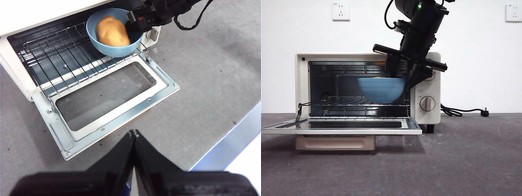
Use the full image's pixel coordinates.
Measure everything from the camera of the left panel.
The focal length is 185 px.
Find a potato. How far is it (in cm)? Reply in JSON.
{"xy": [112, 31], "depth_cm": 38.5}
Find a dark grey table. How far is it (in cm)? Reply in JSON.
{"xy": [203, 81], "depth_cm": 50.6}
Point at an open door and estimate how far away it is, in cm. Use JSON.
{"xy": [108, 100], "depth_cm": 45.2}
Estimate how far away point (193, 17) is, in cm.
65.2
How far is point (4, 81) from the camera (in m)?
0.455
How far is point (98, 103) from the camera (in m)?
0.445
